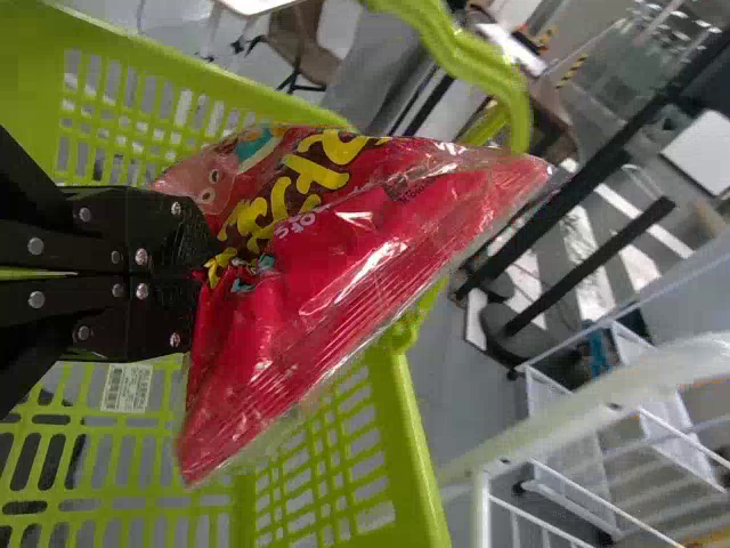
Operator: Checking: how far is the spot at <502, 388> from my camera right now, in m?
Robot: 1.88
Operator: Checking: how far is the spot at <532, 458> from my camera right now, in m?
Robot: 0.25
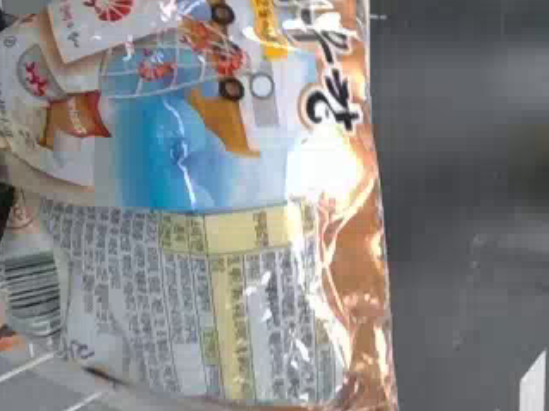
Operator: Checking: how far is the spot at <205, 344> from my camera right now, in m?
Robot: 0.18
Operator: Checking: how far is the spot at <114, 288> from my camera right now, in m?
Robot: 0.18
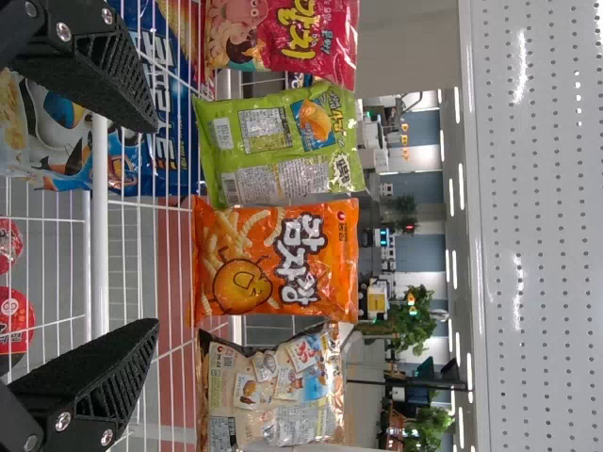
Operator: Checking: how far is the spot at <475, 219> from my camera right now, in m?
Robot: 0.47
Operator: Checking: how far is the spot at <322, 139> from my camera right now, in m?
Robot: 0.52
